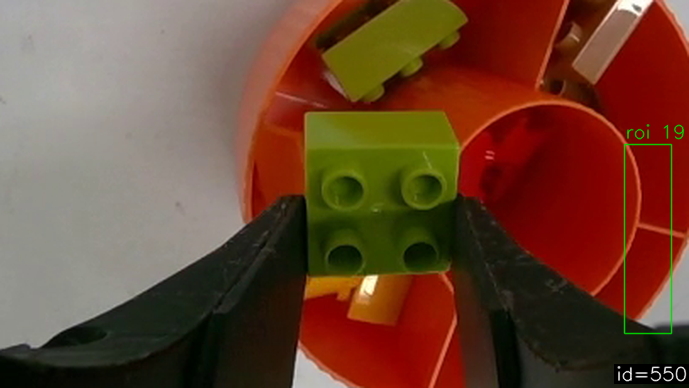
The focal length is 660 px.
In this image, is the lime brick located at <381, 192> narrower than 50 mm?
yes
